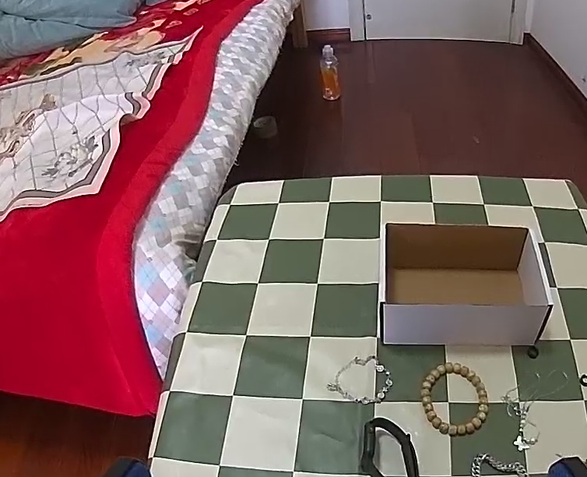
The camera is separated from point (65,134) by 38.7in.
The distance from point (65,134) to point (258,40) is 24.7in.
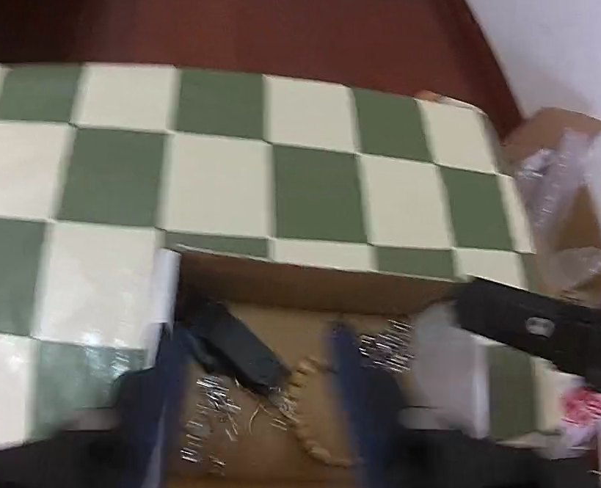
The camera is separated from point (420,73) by 45.2in.
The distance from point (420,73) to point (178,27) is 25.8in.
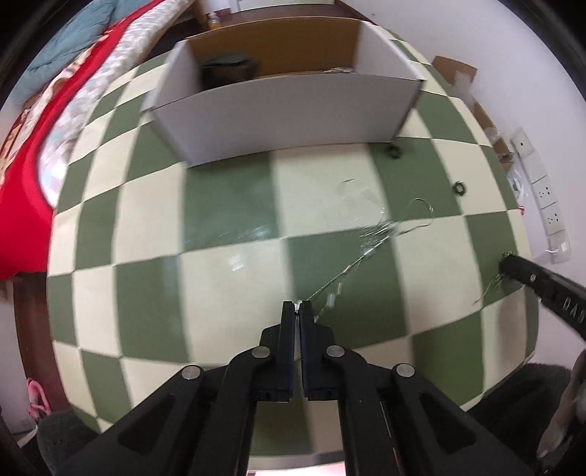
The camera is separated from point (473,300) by 5.3in.
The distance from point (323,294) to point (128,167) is 8.8in.
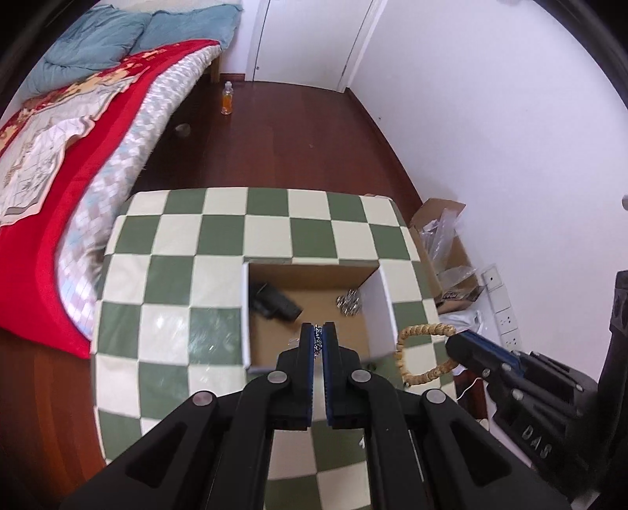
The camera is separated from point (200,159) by 40.5in.
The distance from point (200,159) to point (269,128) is 19.9in.
